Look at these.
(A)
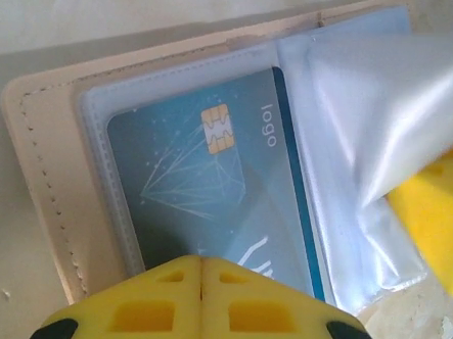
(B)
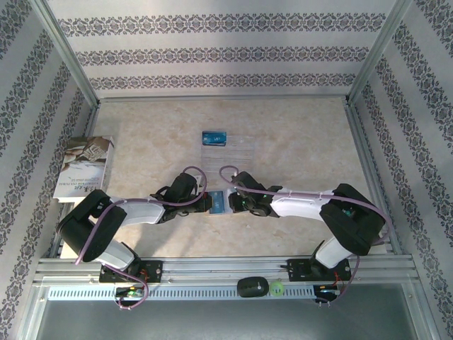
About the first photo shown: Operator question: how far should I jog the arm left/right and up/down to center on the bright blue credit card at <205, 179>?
Translate 1 millimeter right and 16 millimeters up.
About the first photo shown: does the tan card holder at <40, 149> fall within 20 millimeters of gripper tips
no
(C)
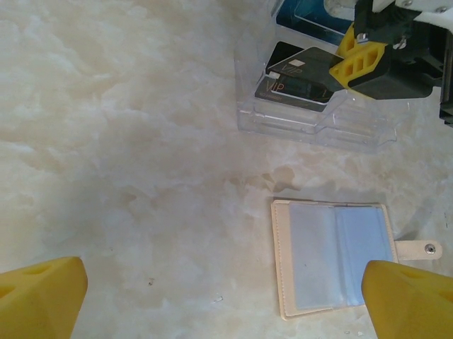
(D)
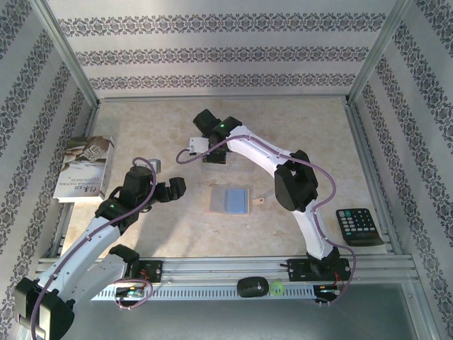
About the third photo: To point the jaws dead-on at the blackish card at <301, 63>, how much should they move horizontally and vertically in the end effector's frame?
Move 66 millimeters right and 51 millimeters up.
